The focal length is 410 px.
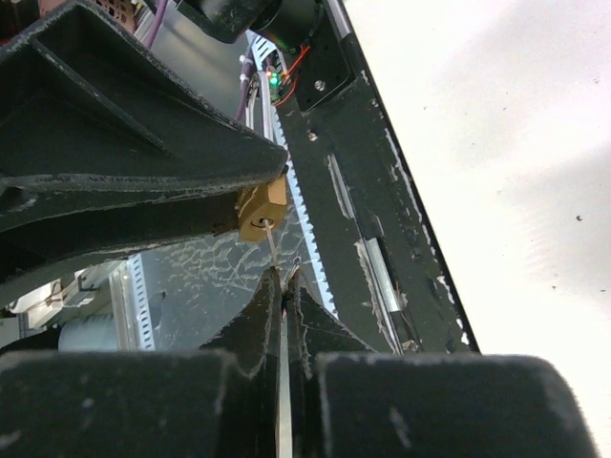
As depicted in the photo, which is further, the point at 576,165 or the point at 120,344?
the point at 120,344

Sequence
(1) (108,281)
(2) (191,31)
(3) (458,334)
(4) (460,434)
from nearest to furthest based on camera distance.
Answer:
(4) (460,434)
(3) (458,334)
(2) (191,31)
(1) (108,281)

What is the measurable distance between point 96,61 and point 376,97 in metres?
0.313

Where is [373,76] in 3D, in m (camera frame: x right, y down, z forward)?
(0.066, -0.148, 0.404)

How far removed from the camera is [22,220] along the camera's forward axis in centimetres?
10.3

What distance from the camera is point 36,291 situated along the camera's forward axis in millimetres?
825

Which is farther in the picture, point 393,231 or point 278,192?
point 393,231

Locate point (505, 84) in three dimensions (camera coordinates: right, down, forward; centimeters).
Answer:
(15.5, -11.2, 32.4)

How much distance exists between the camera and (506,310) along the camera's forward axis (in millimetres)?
312

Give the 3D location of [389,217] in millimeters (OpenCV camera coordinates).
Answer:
(76, -11, 380)

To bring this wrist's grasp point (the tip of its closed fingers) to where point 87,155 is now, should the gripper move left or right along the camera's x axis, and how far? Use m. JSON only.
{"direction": "left", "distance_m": 0.054}

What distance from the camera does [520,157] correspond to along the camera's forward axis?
0.314 m

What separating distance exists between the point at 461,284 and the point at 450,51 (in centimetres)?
19.8

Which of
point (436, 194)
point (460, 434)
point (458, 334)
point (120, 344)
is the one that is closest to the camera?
point (460, 434)

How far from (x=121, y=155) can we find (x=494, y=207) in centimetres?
28.6

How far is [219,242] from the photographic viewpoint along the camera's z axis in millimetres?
534

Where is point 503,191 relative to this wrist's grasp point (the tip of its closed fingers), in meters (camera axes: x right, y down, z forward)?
(0.159, -0.046, 0.171)

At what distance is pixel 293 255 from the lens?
0.449 metres

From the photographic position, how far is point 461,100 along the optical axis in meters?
0.346

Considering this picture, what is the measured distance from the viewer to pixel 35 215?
10.4cm

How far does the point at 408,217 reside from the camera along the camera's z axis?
14.52 inches

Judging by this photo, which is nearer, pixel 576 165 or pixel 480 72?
pixel 576 165

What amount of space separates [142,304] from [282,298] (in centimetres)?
60.4

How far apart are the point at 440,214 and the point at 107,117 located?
0.948ft

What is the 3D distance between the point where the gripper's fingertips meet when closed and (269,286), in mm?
28

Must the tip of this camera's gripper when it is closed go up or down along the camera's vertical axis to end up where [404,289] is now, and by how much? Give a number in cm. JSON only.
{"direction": "down", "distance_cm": 3.6}

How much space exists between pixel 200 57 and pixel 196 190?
0.539 m
